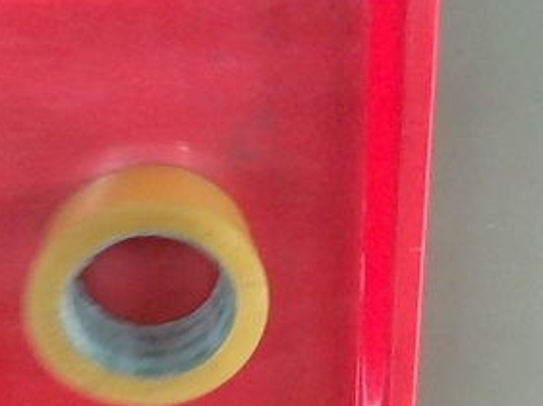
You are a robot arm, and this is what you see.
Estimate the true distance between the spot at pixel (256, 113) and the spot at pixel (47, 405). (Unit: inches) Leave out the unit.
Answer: 8.0
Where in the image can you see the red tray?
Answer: (410, 122)
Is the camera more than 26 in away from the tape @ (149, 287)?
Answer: no
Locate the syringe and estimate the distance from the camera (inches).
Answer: can't see any syringe
